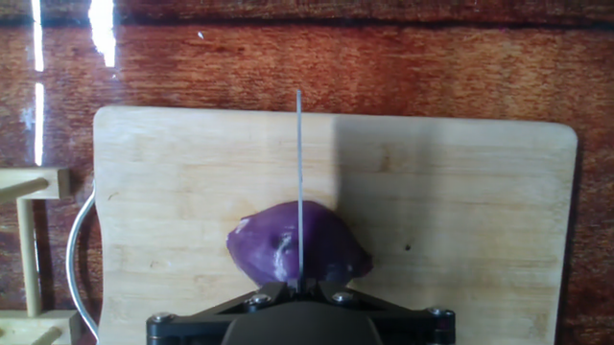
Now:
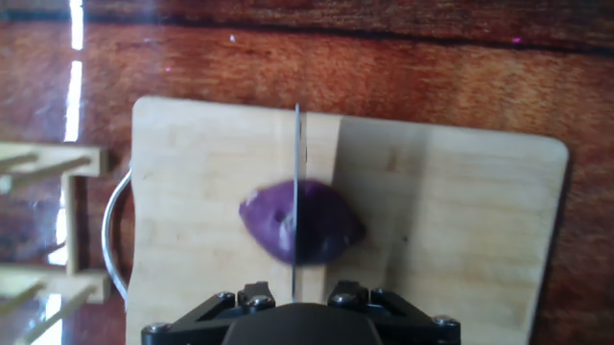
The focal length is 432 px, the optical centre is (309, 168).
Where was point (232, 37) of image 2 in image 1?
[200, 34]
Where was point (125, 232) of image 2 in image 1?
[92, 262]
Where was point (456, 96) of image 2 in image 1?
[449, 84]
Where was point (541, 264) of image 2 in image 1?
[559, 263]
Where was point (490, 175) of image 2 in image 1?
[495, 169]
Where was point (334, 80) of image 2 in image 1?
[315, 76]
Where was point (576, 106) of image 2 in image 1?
[580, 88]
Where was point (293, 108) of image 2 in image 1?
[272, 110]
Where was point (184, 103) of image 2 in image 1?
[150, 110]
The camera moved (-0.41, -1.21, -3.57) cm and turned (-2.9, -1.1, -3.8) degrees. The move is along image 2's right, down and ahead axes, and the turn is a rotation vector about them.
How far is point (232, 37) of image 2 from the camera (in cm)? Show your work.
Match in image 1: (200, 34)
Lens distortion: small
With the camera's turn undone = (200, 34) rotated by (2.9, 1.1, 3.8) degrees = (217, 4)
Disparity in y = 4 - 37 = -33 px
Pixels from centre = 4 - 168 = -164 px
Depth = (focal length * move down - pixels from centre * move ahead) / disparity = (432 * (-1.21) - (-164) * (-3.57)) / (-33) = (-522.72 - 585.48) / (-33) = -1108.2 / (-33) = 33.6 cm
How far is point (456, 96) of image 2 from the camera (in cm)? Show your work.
Match in image 1: (449, 84)
Lens distortion: small
With the camera's turn undone = (449, 84) rotated by (2.9, 1.1, 3.8) degrees = (466, 70)
Disparity in y = 70 - 96 = -26 px
Pixels from centre = 70 - 168 = -98 px
Depth = (focal length * move down - pixels from centre * move ahead) / disparity = (432 * (-1.21) - (-98) * (-3.57)) / (-26) = (-522.72 - 349.86) / (-26) = -872.58 / (-26) = 33.6 cm
